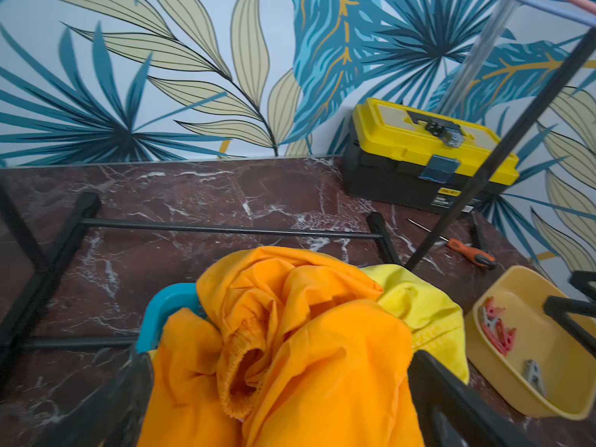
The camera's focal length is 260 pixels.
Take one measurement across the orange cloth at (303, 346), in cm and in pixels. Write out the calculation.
Actual size ~ 24.6 cm
Edge pixels: (158, 346), (410, 346)
Size in the image = 410 - 158 = 252 px
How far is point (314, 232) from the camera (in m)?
0.541
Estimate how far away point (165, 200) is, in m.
0.524
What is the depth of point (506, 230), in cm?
71.0
